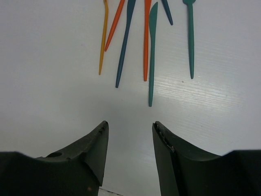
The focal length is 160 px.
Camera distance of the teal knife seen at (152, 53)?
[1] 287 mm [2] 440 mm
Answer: [1] 287 mm
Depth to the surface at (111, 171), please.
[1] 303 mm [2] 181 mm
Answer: [1] 303 mm
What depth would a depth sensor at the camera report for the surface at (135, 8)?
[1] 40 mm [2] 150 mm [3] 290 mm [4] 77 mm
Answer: [3] 290 mm
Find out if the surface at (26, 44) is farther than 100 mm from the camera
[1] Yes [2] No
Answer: [1] Yes
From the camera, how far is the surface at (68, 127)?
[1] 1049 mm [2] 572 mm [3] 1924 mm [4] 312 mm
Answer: [4] 312 mm
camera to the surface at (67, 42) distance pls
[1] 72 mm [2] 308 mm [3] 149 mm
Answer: [2] 308 mm
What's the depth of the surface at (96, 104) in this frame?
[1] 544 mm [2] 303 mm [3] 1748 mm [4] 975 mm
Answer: [2] 303 mm
